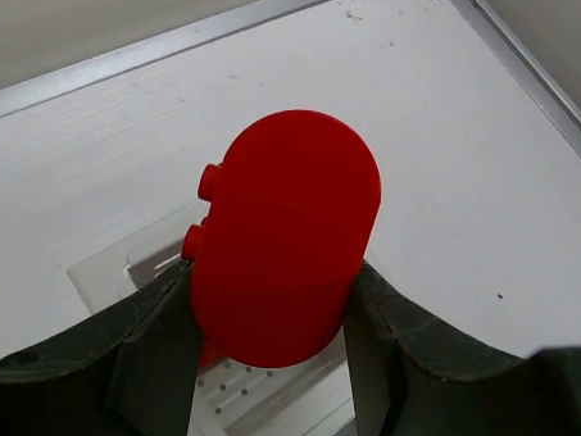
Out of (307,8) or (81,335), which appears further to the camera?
(307,8)

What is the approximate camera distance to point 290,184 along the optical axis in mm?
120

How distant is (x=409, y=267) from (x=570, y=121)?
9.96 inches

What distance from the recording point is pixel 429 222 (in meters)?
0.38

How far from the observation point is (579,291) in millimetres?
389

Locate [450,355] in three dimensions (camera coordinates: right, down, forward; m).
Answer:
(0.023, 0.020, 0.073)

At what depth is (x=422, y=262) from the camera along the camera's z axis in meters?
0.36

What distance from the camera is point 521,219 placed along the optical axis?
1.317 ft

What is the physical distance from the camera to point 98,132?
34.3 centimetres

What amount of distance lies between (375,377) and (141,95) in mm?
320

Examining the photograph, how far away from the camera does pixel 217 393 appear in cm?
18.0

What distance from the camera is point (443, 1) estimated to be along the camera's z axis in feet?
1.57

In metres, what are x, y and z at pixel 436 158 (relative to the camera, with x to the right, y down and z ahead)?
(0.118, -0.048, 0.403)

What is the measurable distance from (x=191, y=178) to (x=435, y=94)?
22.4cm

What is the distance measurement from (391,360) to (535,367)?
40mm

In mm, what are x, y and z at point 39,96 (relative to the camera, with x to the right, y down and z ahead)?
(-176, -85, 349)

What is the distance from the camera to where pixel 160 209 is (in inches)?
13.14

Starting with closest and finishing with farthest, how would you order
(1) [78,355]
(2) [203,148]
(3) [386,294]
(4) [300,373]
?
(1) [78,355], (3) [386,294], (4) [300,373], (2) [203,148]

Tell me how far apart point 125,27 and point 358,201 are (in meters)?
0.33

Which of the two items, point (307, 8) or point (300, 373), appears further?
point (307, 8)

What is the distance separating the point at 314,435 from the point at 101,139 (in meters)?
0.25

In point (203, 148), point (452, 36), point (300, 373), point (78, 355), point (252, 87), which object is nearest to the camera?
point (78, 355)

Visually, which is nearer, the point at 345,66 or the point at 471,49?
the point at 345,66
